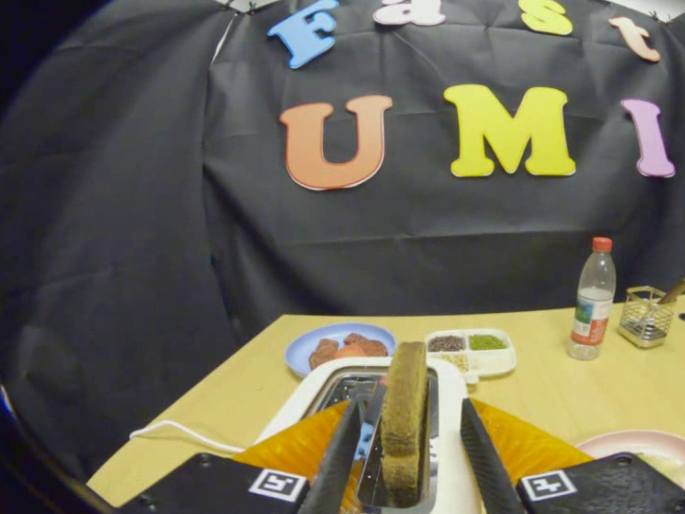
Operator: Quick check: how far is the spot at pixel (657, 211) from the spot at pixel (560, 377)?
Options: 41 cm | 273 cm | 77 cm | 145 cm
Robot: 77 cm
Operator: Let me know the depth of the bench at (584, 386).
Options: 64 cm | 280 cm | 134 cm | 31 cm
Robot: 31 cm
Operator: How far does the spot at pixel (657, 211) lie from the point of view of this shot?
Options: 24 cm | 83 cm | 37 cm | 55 cm
Robot: 55 cm
